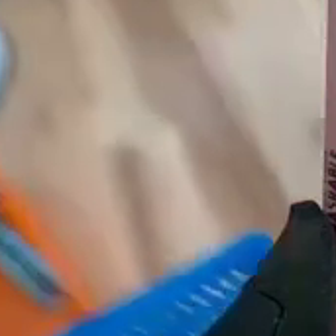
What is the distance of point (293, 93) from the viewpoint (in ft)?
1.169

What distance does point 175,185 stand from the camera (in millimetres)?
364

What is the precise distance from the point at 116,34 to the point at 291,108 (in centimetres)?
14.9

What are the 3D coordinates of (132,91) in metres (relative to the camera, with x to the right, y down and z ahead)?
(-0.020, -0.049, 0.411)

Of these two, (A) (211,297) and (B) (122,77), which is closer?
(A) (211,297)

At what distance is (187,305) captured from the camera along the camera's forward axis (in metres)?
0.279

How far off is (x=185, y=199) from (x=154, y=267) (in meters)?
0.040

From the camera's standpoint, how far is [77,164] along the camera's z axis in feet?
1.323

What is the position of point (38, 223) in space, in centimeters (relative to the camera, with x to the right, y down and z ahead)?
(-7.2, 3.1, 39.6)

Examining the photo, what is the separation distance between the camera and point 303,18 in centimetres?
37.7

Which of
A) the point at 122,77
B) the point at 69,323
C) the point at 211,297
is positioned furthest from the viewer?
the point at 122,77

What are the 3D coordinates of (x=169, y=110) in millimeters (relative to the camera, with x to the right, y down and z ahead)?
(3, -35, 391)

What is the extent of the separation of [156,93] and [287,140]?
0.098 m

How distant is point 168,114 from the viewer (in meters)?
0.390

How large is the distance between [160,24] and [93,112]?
2.91 inches

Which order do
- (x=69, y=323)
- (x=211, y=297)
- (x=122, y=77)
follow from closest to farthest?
(x=211, y=297) < (x=69, y=323) < (x=122, y=77)

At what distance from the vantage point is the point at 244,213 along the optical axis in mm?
336

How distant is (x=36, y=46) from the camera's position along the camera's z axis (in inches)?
18.65

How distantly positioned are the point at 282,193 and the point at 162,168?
77 mm

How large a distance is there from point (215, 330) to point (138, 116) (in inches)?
13.32

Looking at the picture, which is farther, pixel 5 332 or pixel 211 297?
pixel 5 332

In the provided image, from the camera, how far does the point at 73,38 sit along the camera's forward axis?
0.460m
